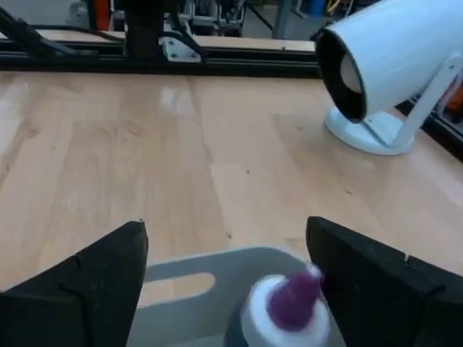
<question>How far do I need to slide sideways to line up with the purple-tipped bottle @ x=288, y=304?</question>
<answer>1.8 cm to the right, more or less.</answer>
<question>How far up or down in the gripper frame must the TCP shift to be aligned with the purple-tipped bottle @ x=288, y=304?</question>
<answer>I'd say 1.6 cm down.</answer>
